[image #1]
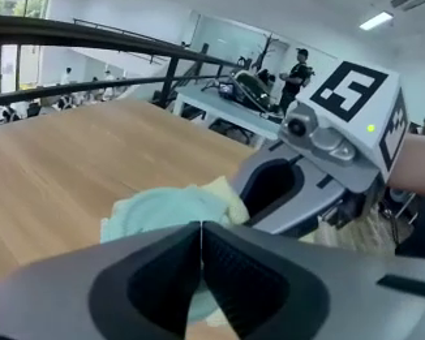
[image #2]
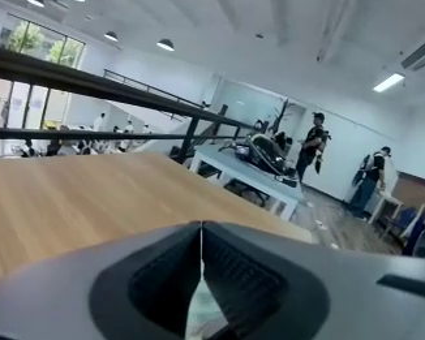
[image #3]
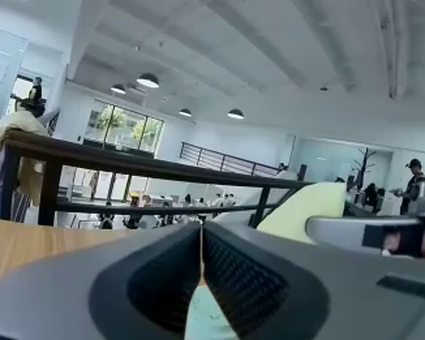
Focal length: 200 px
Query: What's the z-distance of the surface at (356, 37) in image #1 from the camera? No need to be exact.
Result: around 12 ft
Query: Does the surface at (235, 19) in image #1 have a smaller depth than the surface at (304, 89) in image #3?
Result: yes
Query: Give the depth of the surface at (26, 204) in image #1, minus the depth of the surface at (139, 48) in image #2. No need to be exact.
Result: -17 ft
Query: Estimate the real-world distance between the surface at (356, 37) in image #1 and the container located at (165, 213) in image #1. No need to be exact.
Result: around 20 ft
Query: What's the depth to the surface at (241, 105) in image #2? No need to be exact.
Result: around 18 ft
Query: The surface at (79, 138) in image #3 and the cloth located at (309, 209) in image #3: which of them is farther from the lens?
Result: the surface at (79, 138) in image #3
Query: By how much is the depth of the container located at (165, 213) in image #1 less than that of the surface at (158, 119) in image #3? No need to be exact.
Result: 20 ft
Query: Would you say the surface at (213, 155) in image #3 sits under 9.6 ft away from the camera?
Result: no
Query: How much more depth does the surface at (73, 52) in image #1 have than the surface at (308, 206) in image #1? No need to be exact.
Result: around 14 ft
